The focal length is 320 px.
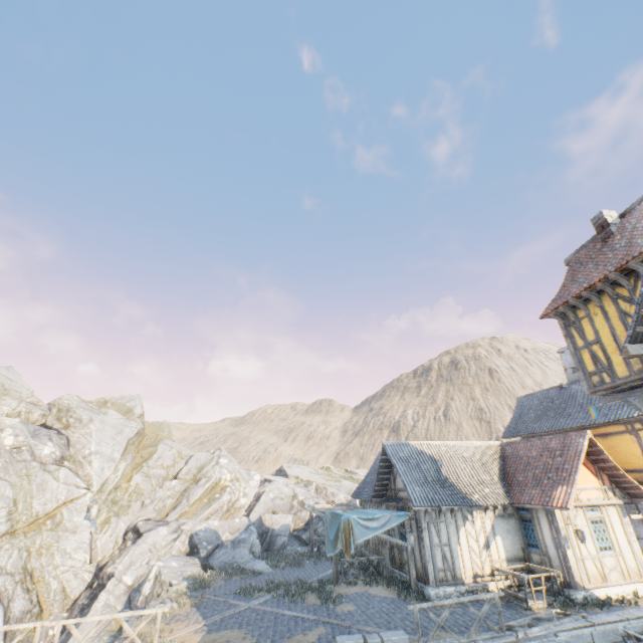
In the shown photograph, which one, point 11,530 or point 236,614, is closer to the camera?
point 236,614

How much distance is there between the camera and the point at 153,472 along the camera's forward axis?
89.0ft

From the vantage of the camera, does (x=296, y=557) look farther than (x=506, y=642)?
Yes

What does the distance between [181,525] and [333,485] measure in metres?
18.5

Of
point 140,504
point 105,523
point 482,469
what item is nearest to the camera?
point 482,469

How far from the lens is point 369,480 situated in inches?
907

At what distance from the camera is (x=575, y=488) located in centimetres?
1348

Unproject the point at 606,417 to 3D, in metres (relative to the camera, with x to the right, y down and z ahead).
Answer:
(15.06, 5.07, 17.00)

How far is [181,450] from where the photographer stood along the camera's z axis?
30844mm

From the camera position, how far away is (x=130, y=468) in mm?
26125

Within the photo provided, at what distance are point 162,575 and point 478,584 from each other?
593 inches

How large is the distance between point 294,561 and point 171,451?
16158 millimetres

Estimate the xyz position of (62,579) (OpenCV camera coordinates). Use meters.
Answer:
(-15.20, 15.14, 18.89)

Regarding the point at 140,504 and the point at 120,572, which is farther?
the point at 140,504

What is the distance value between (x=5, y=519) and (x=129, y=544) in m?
6.96

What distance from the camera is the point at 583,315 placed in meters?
10.8

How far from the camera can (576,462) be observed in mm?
14297

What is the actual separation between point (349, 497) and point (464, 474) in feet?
54.2

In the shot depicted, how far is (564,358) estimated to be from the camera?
22047mm

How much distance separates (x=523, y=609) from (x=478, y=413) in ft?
239

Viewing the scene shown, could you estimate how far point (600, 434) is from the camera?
17.4 m

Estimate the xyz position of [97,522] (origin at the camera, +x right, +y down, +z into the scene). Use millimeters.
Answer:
(-15004, 13520, 21578)

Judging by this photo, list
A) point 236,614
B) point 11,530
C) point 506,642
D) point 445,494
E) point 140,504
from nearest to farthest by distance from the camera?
1. point 506,642
2. point 236,614
3. point 445,494
4. point 11,530
5. point 140,504
